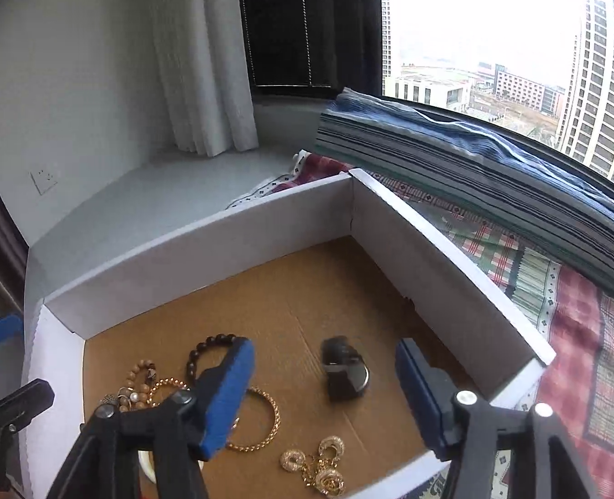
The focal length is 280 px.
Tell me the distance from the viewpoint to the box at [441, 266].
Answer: 237 millimetres.
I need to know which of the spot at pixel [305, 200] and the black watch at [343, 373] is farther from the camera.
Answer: The spot at pixel [305, 200].
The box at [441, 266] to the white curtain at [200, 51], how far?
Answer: 706 millimetres.
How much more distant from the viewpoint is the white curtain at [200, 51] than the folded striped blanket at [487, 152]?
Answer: 163 millimetres.
